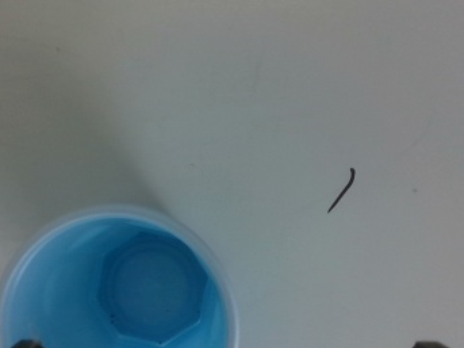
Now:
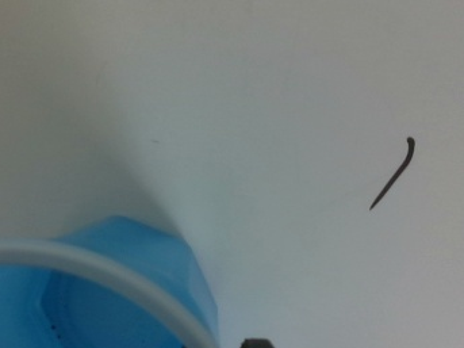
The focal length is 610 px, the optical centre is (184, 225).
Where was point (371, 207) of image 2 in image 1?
[327, 212]
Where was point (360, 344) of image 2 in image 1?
[321, 305]
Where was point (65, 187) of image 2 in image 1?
[130, 192]
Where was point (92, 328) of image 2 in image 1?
[141, 288]
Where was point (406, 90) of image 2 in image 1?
[349, 138]
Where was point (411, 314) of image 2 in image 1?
[355, 285]
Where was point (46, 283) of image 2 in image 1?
[113, 256]
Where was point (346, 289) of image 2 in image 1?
[312, 266]
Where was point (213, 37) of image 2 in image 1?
[229, 102]
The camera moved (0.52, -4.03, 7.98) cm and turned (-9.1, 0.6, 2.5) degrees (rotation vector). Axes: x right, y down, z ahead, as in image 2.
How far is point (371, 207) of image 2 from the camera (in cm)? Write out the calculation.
Same point in image 1: (327, 212)
Lens distortion: small
Corrected for the turn = (327, 212) rotated by (9.1, -0.6, -2.5) degrees = (320, 108)
Shift in y = 108 - 207 = -99 px
Pixels from centre = 108 - 225 = -117 px
Depth = (focal length · move down - pixels from centre · move ahead) / shift = (610 · (-4.03) - (-117) · 7.98) / (-99) = (-2458.3 - (-933.66)) / (-99) = -1524.64 / (-99) = 15.4 cm
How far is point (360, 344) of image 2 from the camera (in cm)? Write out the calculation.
Same point in image 1: (321, 305)
Lens distortion: small
Corrected for the turn = (321, 305) rotated by (9.1, -0.6, -2.5) degrees = (315, 202)
Shift in y = 202 - 344 = -142 px
Pixels from centre = 202 - 225 = -23 px
Depth = (focal length · move down - pixels from centre · move ahead) / shift = (610 · (-4.03) - (-23) · 7.98) / (-142) = (-2458.3 - (-183.54)) / (-142) = -2274.76 / (-142) = 16.0 cm
